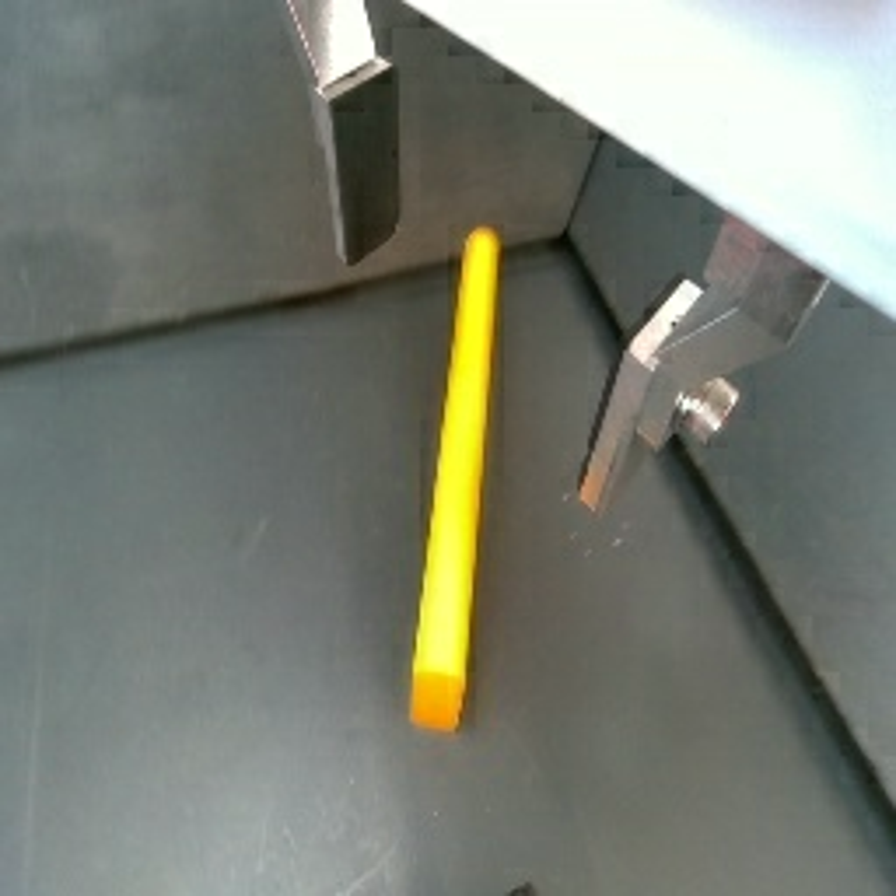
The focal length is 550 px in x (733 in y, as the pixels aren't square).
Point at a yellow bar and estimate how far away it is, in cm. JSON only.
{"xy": [442, 631], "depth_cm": 15.4}
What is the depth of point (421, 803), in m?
0.17
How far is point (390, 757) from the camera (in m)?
0.17
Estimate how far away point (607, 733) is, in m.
0.18
